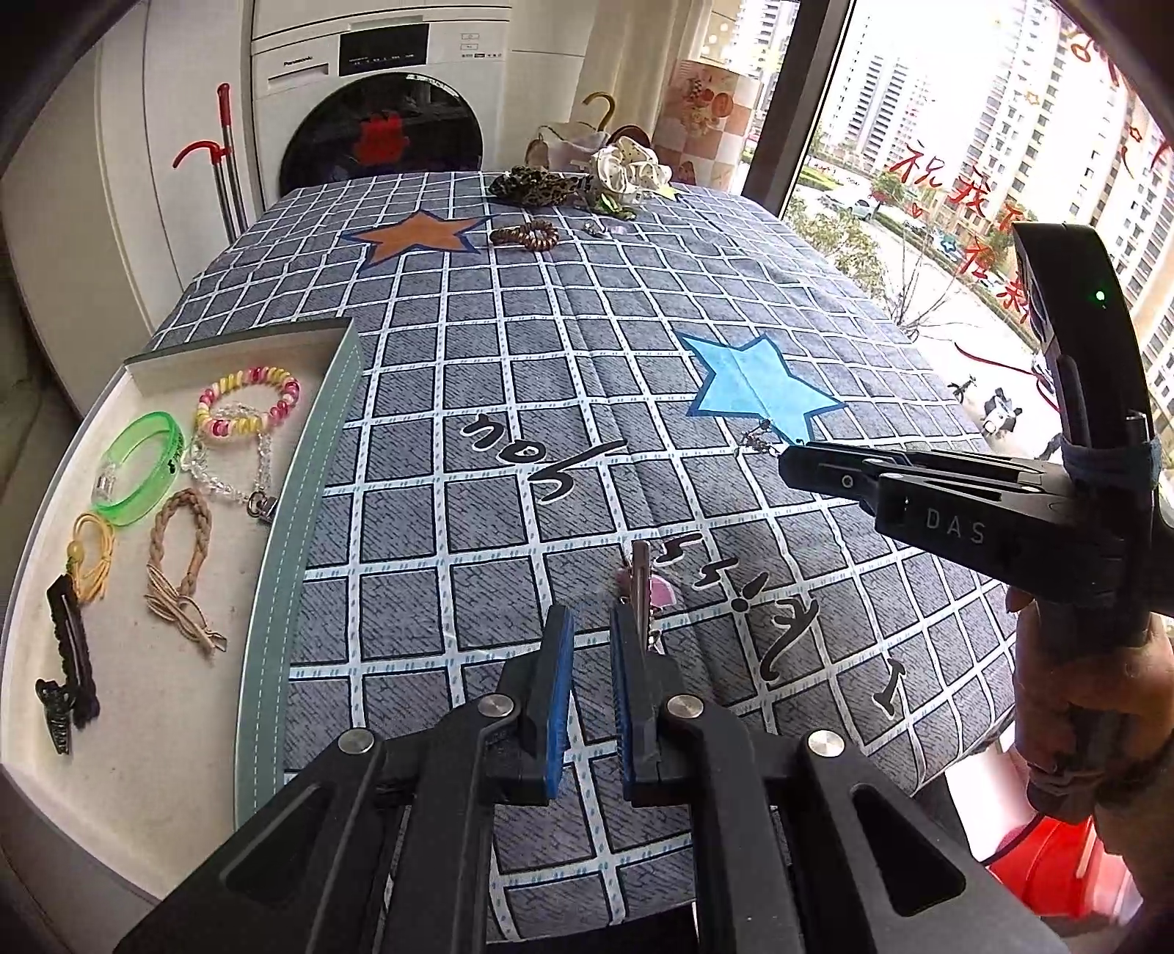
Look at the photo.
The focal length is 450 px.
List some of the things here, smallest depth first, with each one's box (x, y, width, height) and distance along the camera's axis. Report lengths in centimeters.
- clear beaded bracelet: [181, 404, 96, 119], 17.0 cm
- pink yellow beaded bracelet: [195, 366, 105, 73], 17.8 cm
- brown braided bracelet: [489, 219, 70, 33], 36.2 cm
- white scrunchie: [591, 136, 80, 69], 40.8 cm

